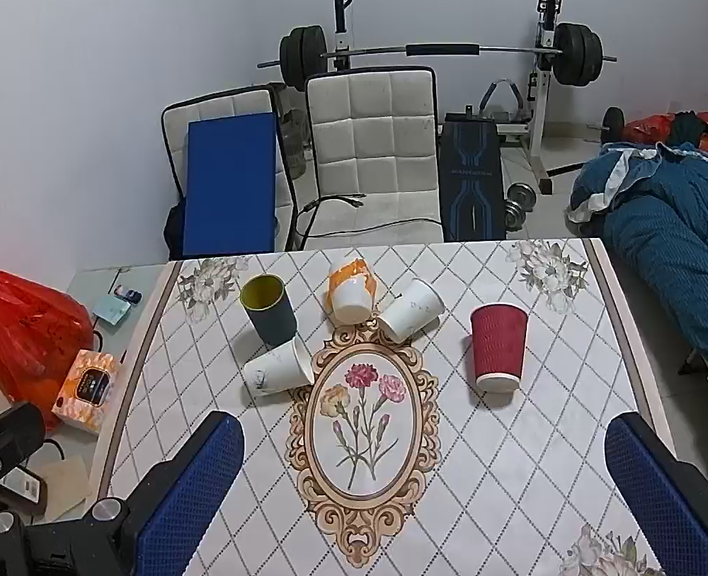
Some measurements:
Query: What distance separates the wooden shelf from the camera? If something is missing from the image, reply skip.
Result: skip
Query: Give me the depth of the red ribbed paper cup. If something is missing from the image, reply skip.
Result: 56.9cm.
